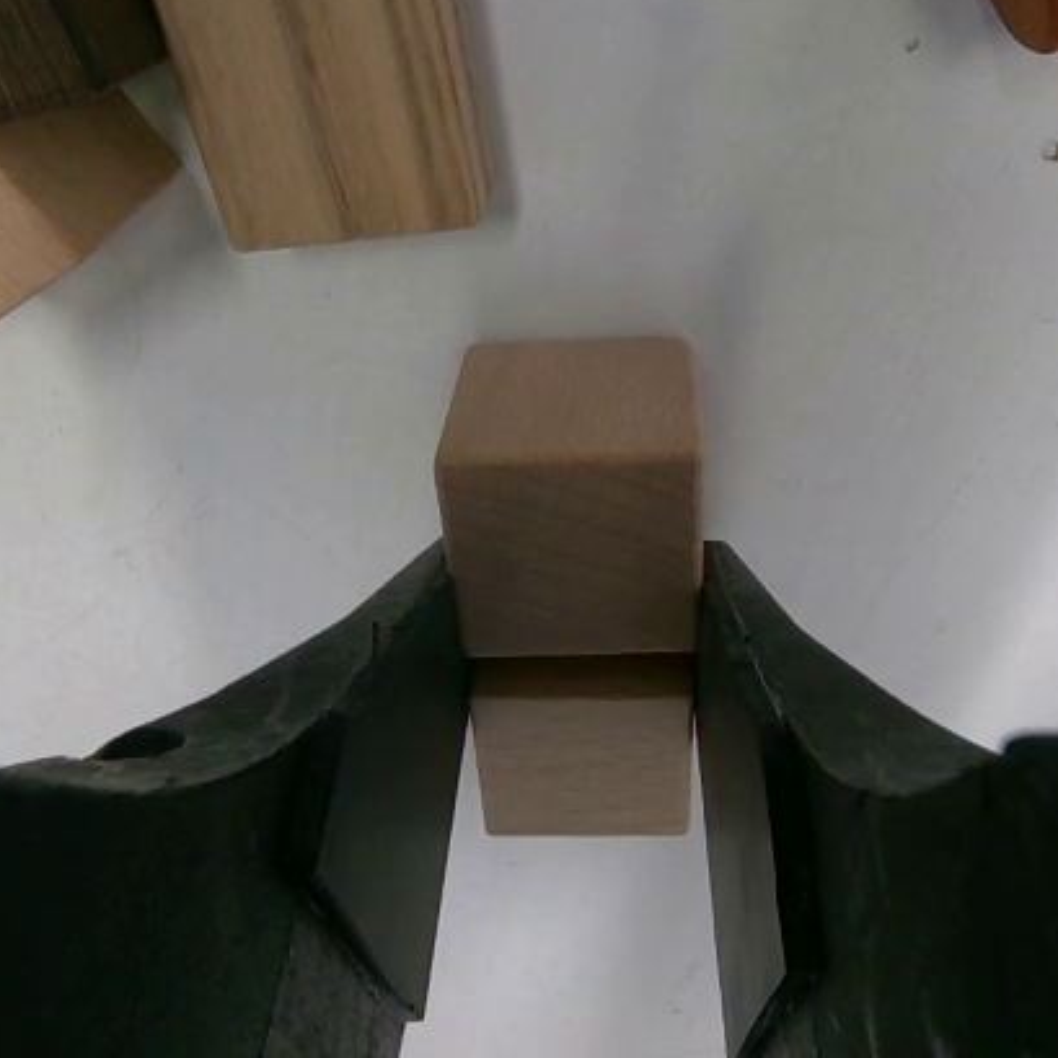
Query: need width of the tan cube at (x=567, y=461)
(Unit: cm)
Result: 2.9 cm
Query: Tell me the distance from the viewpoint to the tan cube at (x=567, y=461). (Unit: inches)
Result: 4.4 in
